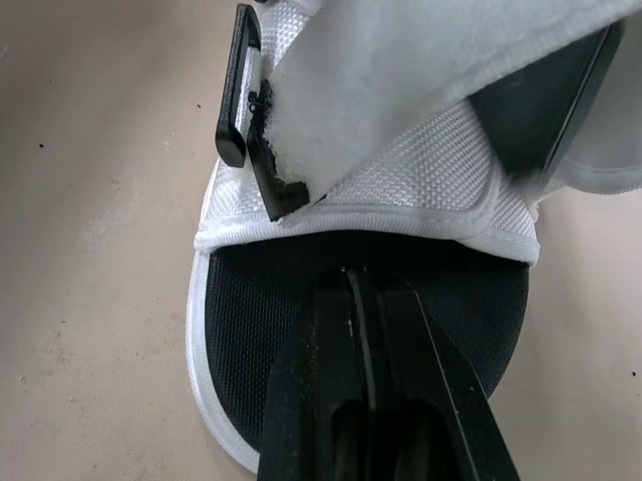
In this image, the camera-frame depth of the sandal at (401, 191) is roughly 8.4cm.
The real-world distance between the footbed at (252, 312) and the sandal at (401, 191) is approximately 4.4cm.
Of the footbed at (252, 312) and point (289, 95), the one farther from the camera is the footbed at (252, 312).
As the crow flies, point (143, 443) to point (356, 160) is 8.3cm.
